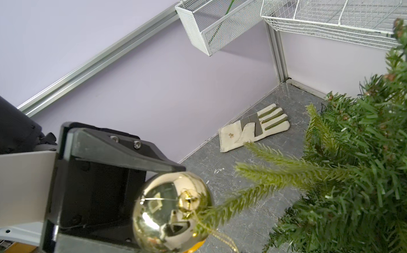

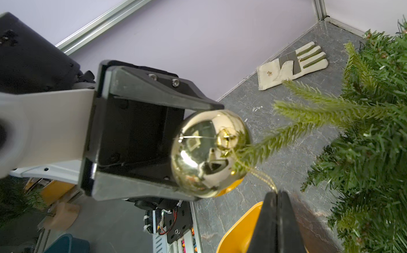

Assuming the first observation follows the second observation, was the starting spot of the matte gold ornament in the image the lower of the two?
no
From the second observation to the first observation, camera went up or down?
up
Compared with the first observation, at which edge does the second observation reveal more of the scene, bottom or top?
bottom
